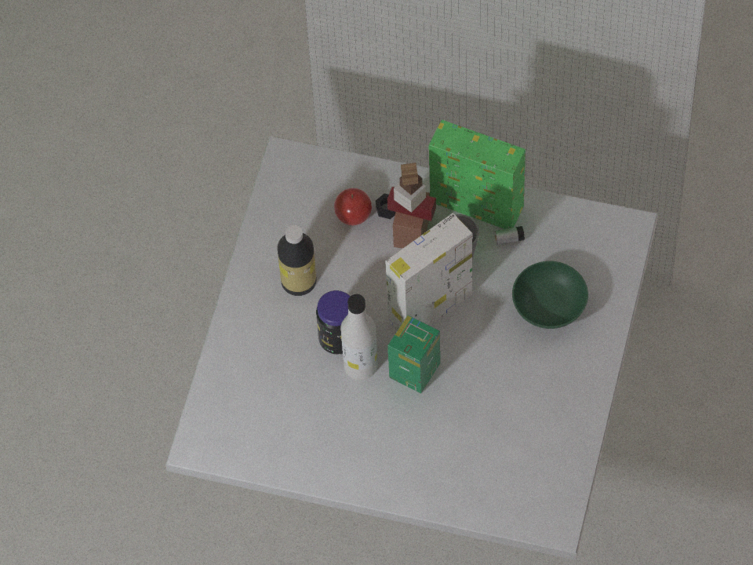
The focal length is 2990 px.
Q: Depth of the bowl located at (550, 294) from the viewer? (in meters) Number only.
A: 5.32
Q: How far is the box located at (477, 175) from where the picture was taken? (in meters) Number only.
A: 5.27
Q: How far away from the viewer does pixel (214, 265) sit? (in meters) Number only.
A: 6.26
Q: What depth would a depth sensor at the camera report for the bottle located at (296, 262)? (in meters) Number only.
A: 5.23
